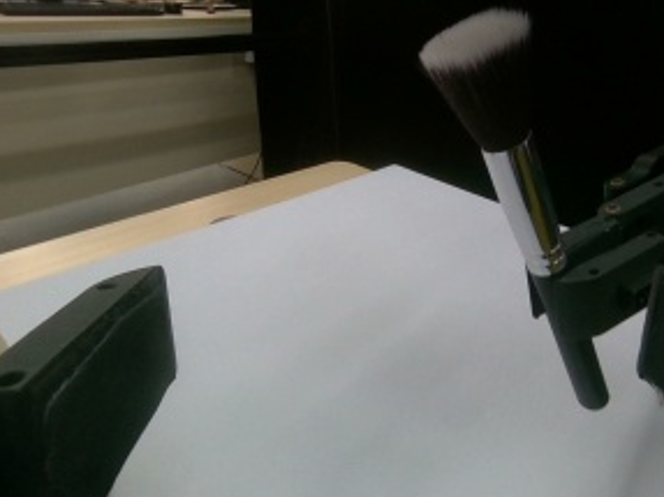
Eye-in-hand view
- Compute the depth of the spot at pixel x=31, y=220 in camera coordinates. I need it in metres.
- roughly 1.639 metres
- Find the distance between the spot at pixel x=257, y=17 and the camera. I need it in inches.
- roughly 51.4 inches
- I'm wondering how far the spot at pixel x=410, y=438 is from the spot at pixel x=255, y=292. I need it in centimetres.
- roughly 17.5 centimetres
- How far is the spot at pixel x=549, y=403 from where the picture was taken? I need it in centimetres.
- roughly 30.6 centimetres
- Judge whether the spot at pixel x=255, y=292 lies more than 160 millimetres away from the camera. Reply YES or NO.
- YES
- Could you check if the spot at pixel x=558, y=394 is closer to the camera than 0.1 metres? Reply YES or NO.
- NO
